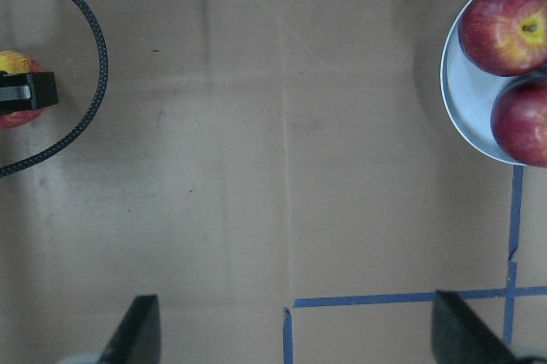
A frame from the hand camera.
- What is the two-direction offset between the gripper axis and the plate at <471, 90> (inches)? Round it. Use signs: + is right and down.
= (+8, -3)
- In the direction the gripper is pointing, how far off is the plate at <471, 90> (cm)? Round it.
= 28
